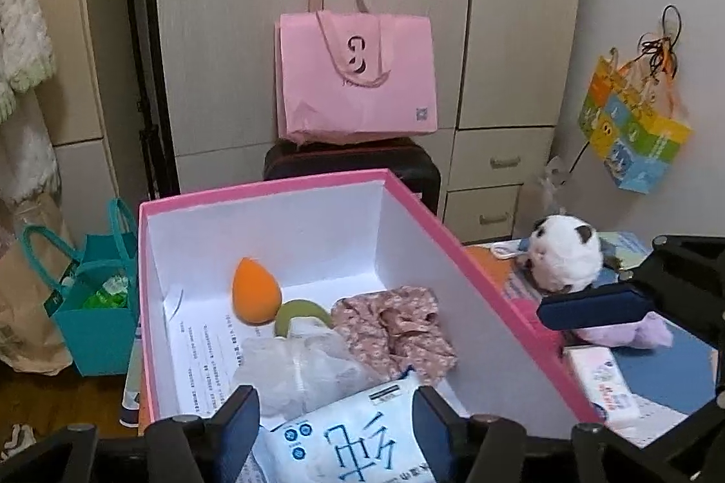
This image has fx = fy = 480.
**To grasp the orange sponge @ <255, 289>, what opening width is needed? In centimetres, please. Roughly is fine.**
4 cm

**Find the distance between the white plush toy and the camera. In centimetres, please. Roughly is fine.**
41 cm

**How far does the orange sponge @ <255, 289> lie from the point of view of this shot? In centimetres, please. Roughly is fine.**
38 cm

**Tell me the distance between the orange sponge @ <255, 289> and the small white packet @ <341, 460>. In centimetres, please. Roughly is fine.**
16 cm

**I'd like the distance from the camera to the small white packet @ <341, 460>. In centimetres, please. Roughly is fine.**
28 cm

